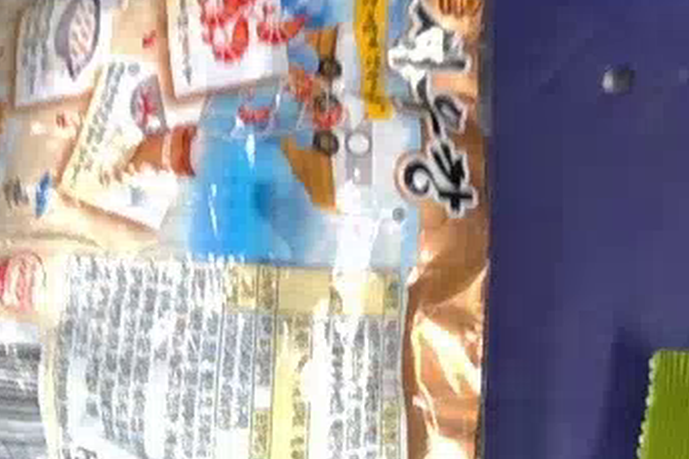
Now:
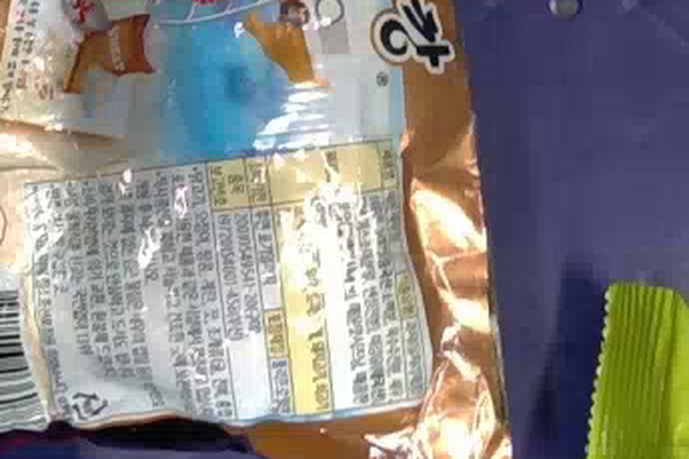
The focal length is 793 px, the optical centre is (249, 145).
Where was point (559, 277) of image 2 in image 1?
[610, 340]
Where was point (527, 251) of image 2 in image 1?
[576, 316]
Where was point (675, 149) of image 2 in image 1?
out of view
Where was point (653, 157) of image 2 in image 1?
out of view
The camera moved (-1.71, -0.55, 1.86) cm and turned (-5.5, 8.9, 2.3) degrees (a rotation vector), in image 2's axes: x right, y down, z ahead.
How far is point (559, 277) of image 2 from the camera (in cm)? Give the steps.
Match in image 1: (610, 340)
Lens distortion: small
With the camera's turn undone = (610, 340) rotated by (5.5, -8.9, -2.3) degrees = (471, 241)
Parallax in x = 471 − 559 = -88 px
Pixels from centre = 471 − 249 = 222 px
Depth = (focal length × move right − pixels from centre × move ahead) / parallax = (793 × (-1.71) − 222 × 1.86) / (-88) = (-1356.03 − 412.92) / (-88) = -1768.95 / (-88) = 20.1 cm
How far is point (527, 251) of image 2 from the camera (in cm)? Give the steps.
Match in image 1: (576, 316)
Lens distortion: small
With the camera's turn undone = (576, 316) rotated by (5.5, -8.9, -2.3) degrees = (440, 221)
Parallax in x = 440 − 527 = -87 px
Pixels from centre = 440 − 249 = 191 px
Depth = (focal length × move right − pixels from centre × move ahead) / parallax = (793 × (-1.71) − 191 × 1.86) / (-87) = (-1356.03 − 355.26) / (-87) = -1711.29 / (-87) = 19.7 cm
